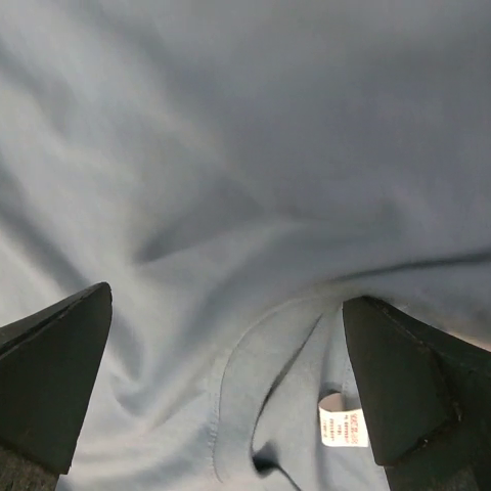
The cloth @ (255,164) stays put; if you carried the label @ (344,429) there, would you move it right or left across the image?
A) right
B) left
B) left
Down or up in the picture: which way must the cloth @ (255,164) go to end up at the label @ (344,429)?
A) down
B) up
A) down
